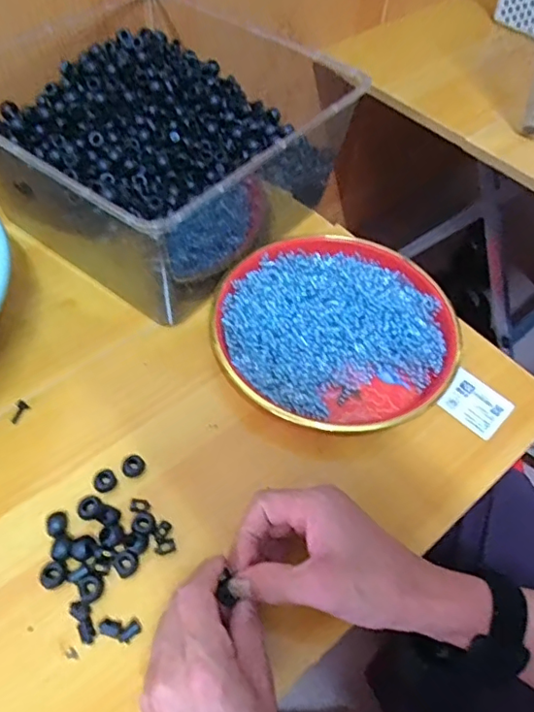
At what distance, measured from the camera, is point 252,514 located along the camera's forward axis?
1.132 feet

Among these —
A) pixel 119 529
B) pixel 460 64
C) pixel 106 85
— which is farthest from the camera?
pixel 460 64

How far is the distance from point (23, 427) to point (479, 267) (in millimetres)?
926

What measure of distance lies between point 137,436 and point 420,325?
0.864 feet

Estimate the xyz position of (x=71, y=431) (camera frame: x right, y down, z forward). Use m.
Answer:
(-0.168, 0.064, 0.462)

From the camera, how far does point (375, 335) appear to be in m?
0.48

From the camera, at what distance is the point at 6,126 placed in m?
0.50

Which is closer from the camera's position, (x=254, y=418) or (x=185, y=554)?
(x=185, y=554)

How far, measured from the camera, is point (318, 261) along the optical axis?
0.51 metres

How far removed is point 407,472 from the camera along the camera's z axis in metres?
0.42

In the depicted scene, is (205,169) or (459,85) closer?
(205,169)

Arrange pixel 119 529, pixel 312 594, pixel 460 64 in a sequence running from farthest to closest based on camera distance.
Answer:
pixel 460 64
pixel 119 529
pixel 312 594

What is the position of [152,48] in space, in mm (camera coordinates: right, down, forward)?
(-117, -314, 552)

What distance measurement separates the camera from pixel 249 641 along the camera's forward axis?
0.32m

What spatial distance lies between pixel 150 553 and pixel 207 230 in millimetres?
278

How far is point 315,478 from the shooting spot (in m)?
0.42

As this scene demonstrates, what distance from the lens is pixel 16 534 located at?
37.9 cm

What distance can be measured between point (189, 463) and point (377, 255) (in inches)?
10.61

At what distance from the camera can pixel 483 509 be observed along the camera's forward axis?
55.7 cm

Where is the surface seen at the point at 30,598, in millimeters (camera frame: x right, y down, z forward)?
(-157, 161, 358)

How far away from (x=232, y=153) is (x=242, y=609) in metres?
0.43

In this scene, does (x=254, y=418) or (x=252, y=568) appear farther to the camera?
(x=254, y=418)

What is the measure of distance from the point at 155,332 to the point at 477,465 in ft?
0.97
